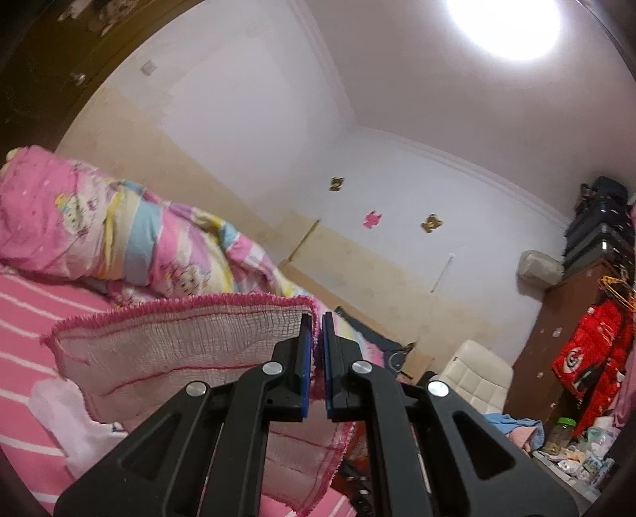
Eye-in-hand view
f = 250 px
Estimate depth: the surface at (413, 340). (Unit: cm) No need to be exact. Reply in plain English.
Looking through the camera, the surface at (413, 340) is about 163 centimeters away.

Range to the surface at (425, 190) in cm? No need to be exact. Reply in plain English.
Relative to the camera, the surface at (425, 190) sits at a depth of 201 centimeters.

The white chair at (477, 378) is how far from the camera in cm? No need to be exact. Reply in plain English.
Looking through the camera, the white chair at (477, 378) is about 101 centimeters away.

